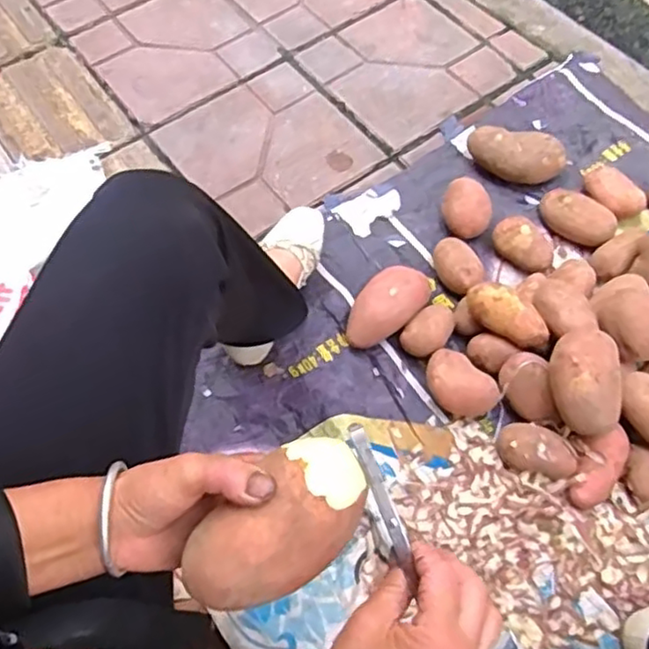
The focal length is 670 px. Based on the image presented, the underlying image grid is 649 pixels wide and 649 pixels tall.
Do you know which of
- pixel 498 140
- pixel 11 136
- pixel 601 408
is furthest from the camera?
pixel 11 136

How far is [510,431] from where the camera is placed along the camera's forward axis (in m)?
0.85

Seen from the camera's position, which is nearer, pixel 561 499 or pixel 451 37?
pixel 561 499

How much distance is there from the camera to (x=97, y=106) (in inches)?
45.70

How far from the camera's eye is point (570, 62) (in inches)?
45.74

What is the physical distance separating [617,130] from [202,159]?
2.245 ft

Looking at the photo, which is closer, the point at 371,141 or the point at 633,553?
the point at 633,553

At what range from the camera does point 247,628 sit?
0.70 metres

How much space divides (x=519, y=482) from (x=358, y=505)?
1.578 feet

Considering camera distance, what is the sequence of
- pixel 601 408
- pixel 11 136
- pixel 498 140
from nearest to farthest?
pixel 601 408 → pixel 498 140 → pixel 11 136

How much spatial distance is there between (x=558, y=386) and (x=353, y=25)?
79.6 cm

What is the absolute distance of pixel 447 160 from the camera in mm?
1085

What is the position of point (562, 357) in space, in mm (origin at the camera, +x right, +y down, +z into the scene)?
(286, 40, 805)

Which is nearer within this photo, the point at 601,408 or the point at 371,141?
the point at 601,408

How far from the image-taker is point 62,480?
0.41 meters

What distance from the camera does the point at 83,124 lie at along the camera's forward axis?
1.15 metres

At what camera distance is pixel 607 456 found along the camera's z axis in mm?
809

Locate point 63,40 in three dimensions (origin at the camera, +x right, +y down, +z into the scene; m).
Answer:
(-0.483, -0.528, 1.245)

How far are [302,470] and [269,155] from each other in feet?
2.64

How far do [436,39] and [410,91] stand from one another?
0.14 m

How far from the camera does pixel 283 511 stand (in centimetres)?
38.2

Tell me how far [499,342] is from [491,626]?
20.55 inches

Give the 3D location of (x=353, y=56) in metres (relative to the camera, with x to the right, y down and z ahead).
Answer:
(0.052, -0.482, 1.207)
